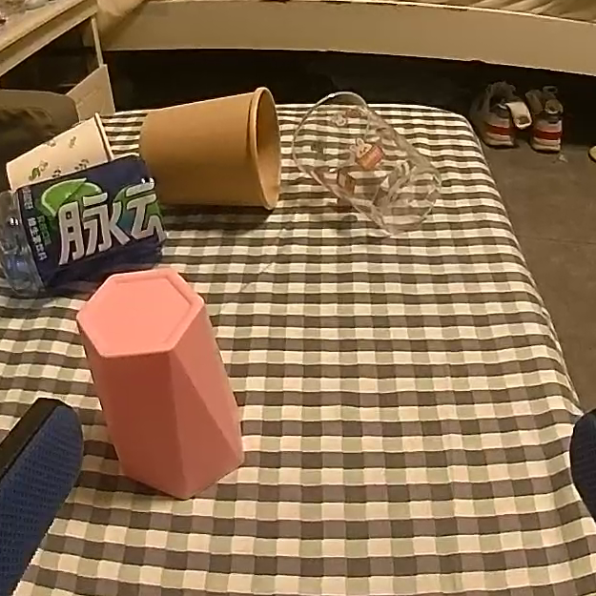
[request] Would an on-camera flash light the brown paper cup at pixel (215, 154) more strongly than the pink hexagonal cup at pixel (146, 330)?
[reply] no
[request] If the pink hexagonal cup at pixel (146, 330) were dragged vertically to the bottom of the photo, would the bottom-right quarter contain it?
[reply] no
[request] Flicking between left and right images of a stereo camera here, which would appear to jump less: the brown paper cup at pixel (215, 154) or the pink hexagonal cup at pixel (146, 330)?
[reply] the brown paper cup
